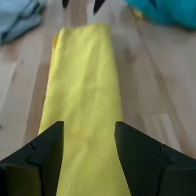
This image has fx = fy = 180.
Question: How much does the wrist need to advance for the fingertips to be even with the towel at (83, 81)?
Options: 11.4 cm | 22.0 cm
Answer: 11.4 cm

